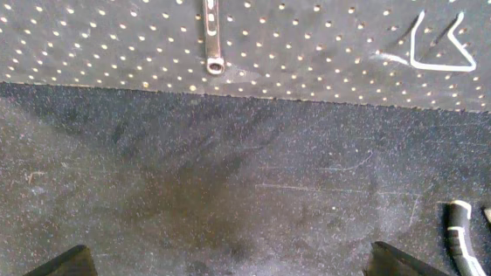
Nudging the pliers located at <468, 265> sideways with fingers on its right side in the camera's view: away from the gripper or toward the gripper?
=> toward the gripper
Does the pliers located at <468, 265> fall inside the right half of the frame?
=> yes
